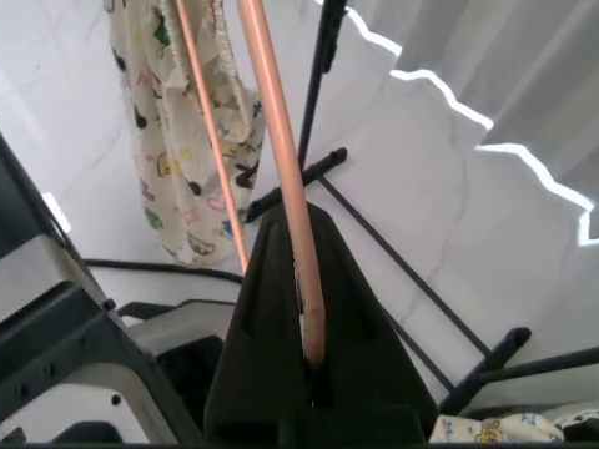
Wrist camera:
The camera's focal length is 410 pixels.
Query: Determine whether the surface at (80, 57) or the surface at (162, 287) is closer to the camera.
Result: the surface at (162, 287)
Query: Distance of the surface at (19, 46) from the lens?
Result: 136cm
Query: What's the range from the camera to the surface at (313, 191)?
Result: 125cm
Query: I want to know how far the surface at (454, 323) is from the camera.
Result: 111cm
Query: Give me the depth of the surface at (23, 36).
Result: 138cm
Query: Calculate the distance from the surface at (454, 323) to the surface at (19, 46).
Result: 171cm
